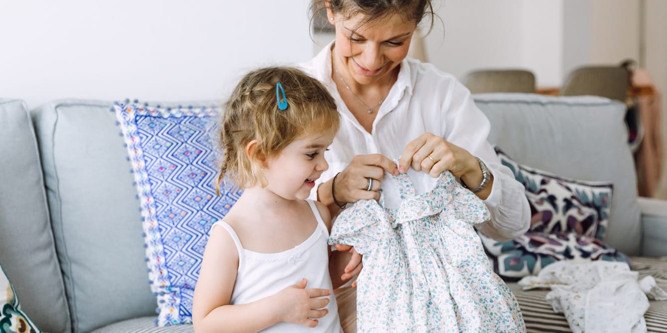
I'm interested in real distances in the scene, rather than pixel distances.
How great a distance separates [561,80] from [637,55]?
1.09 metres

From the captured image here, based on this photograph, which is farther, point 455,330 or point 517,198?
point 517,198

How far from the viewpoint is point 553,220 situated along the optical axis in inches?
73.2

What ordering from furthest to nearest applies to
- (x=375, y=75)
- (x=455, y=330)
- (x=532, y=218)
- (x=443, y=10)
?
(x=443, y=10) > (x=532, y=218) > (x=375, y=75) > (x=455, y=330)

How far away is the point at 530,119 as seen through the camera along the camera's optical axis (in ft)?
6.75

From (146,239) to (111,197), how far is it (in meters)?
0.14

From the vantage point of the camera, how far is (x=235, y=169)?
112cm

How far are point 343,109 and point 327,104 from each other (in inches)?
9.8

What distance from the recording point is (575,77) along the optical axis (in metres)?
3.55

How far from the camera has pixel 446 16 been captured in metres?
5.07

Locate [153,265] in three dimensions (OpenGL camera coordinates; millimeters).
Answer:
(-432, -237, -1428)

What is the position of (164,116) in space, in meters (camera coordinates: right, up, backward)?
(-0.42, 0.12, -1.47)

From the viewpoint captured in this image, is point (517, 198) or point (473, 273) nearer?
point (473, 273)

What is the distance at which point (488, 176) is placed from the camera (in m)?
1.23

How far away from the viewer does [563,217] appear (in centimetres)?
186

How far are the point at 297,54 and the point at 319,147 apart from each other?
84 cm

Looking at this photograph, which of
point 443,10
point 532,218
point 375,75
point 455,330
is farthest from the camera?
point 443,10

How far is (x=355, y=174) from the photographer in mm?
1134

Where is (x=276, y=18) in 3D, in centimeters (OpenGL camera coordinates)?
(-18, 46, -183)

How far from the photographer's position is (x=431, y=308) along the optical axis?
104cm

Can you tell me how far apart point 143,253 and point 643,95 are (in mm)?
3620

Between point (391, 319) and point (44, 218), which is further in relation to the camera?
point (44, 218)

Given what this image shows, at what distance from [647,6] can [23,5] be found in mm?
5633
